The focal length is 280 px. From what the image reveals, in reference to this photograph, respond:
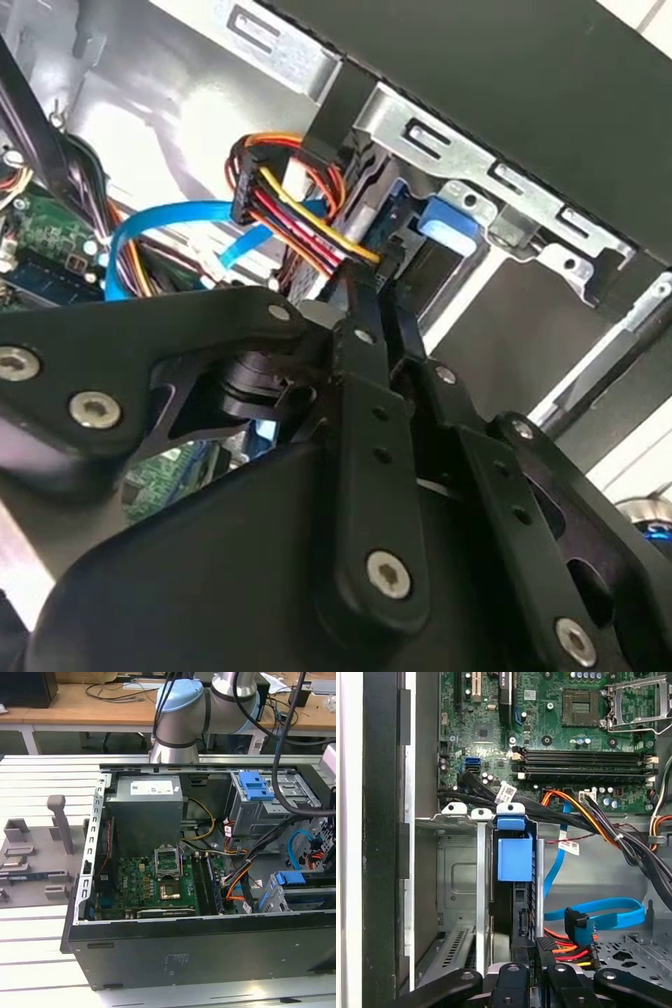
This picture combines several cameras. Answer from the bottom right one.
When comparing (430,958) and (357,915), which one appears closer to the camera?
(357,915)

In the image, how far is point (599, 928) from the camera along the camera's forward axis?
184 mm

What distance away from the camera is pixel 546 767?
0.301 meters

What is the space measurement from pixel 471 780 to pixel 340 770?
119 mm

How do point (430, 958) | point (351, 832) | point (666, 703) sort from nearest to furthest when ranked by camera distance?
point (351, 832), point (430, 958), point (666, 703)

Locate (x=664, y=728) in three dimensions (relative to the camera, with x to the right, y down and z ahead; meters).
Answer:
(0.175, -0.121, 0.294)

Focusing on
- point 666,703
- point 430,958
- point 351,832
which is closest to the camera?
point 351,832

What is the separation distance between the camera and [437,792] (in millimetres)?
296

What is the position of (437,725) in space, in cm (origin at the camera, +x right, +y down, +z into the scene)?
(-7.2, -12.5, 30.6)

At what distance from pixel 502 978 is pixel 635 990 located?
46mm

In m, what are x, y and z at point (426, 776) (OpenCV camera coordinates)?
(-0.071, -0.059, 0.260)

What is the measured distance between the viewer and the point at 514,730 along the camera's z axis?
31.1 cm

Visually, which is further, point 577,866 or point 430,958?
point 577,866

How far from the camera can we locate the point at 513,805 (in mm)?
170

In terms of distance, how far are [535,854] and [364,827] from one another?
10.2cm

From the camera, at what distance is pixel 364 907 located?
0.505ft

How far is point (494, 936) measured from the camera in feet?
0.575

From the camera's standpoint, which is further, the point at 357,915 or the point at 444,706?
the point at 444,706

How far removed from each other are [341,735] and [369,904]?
0.307 feet

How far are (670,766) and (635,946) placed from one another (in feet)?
0.671

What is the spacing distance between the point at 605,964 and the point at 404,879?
0.207 meters

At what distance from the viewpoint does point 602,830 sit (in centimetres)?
25.6

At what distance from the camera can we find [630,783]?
309 millimetres
